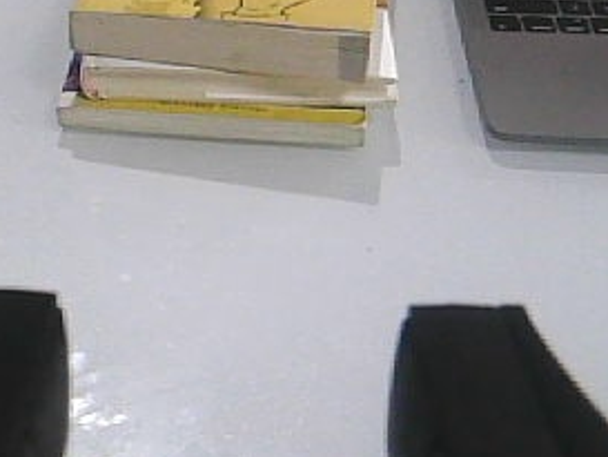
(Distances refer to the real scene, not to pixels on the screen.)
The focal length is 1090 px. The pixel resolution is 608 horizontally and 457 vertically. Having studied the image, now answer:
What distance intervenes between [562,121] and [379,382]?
0.627ft

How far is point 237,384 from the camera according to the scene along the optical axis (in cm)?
43.9

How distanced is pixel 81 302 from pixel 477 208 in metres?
0.190

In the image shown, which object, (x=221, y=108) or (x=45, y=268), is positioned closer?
(x=45, y=268)

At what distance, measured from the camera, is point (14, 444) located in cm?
9.0

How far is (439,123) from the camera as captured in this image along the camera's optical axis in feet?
1.860

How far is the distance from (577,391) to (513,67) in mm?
508

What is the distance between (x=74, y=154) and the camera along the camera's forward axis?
20.92 inches

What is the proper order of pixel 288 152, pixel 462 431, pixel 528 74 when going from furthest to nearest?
pixel 528 74
pixel 288 152
pixel 462 431

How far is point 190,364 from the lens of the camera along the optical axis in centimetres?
44.5

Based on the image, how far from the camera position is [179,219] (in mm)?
503

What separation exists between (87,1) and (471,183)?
20.6cm

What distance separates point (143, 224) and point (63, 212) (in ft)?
0.125

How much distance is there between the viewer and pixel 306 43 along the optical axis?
507mm

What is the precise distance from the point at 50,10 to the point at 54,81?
7.0cm

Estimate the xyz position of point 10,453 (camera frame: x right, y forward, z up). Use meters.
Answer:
(-0.024, 0.089, -0.018)

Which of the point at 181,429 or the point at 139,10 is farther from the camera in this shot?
the point at 139,10

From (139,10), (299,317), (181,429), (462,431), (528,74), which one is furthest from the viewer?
(528,74)

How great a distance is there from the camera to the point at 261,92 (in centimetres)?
53.4

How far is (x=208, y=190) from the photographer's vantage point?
1.700 feet

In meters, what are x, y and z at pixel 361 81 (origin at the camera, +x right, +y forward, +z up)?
(0.028, 0.519, 0.070)

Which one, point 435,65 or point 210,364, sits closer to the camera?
point 210,364

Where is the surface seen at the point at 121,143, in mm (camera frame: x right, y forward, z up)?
(-91, 539, 42)
